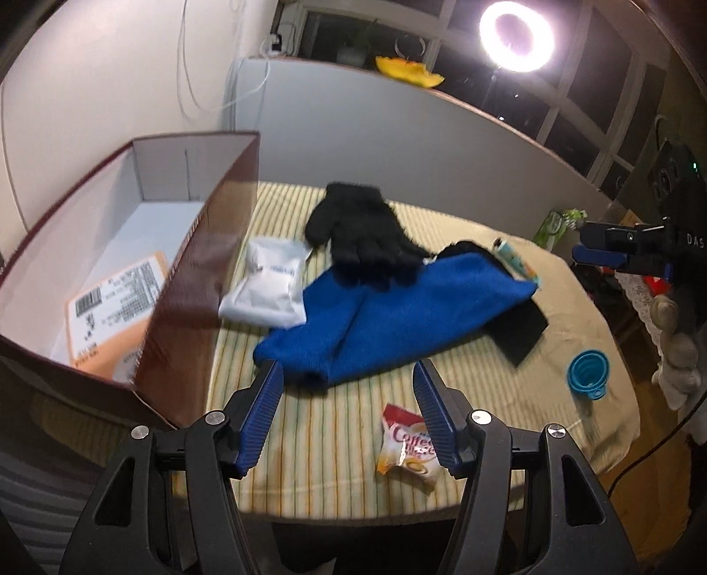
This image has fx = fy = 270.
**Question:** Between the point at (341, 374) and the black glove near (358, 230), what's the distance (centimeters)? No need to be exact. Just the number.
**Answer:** 18

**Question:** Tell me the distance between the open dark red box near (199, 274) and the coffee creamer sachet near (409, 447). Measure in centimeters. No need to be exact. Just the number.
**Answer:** 18

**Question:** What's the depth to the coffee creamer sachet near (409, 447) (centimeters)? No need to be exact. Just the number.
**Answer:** 16

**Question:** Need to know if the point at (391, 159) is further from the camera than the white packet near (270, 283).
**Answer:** yes

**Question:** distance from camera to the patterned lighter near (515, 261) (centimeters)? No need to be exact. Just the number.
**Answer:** 37

